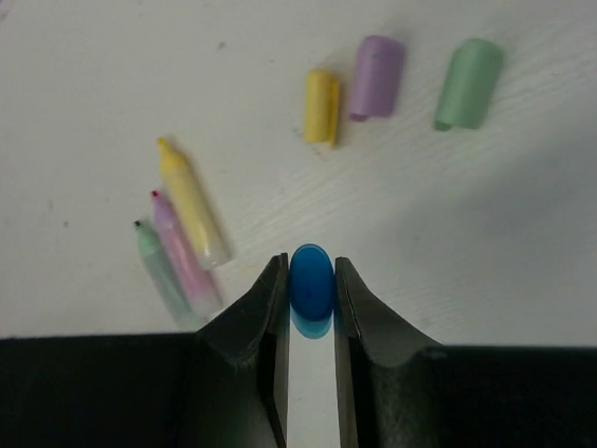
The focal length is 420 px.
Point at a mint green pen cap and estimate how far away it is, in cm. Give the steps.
Location: (475, 66)
Opposite edges: (456, 126), (484, 40)
Size in the image = sqrt((484 - 456)^2 + (126 - 40)^2) = 90 px
Actual size ≈ 4.0 cm
Depth = focal length * actual size / size in the image = 420 * 4.0 / 90 = 18.7 cm
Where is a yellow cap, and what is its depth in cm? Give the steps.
Location: (323, 87)
Opposite edges: (320, 140), (323, 69)
Size in the image = sqrt((323 - 320)^2 + (140 - 69)^2) = 71 px
Actual size ≈ 3.8 cm
Depth = focal length * actual size / size in the image = 420 * 3.8 / 71 = 22.5 cm
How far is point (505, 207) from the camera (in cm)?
20.9
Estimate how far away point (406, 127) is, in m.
0.226
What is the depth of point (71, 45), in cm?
34.5
